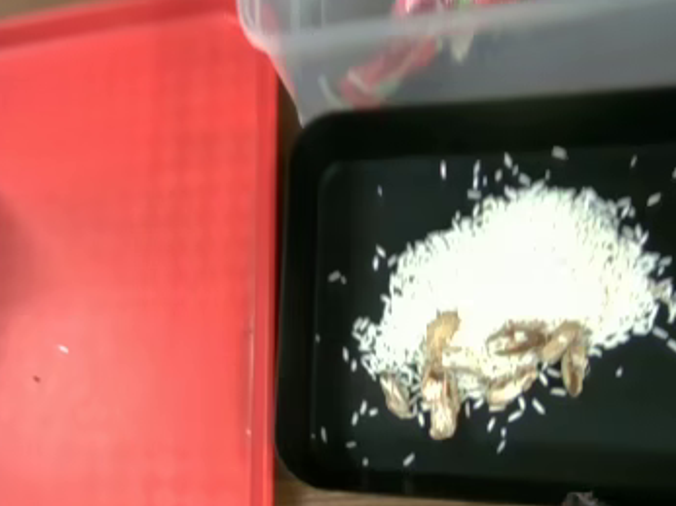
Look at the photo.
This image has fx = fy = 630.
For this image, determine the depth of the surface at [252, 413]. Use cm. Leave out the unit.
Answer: 32.9
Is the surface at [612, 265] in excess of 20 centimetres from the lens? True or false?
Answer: True.
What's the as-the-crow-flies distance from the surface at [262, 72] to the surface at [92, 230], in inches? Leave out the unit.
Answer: 5.6
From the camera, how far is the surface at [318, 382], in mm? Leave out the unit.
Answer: 329
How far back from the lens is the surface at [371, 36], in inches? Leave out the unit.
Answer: 10.5
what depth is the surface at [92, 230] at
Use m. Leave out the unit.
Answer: 0.375
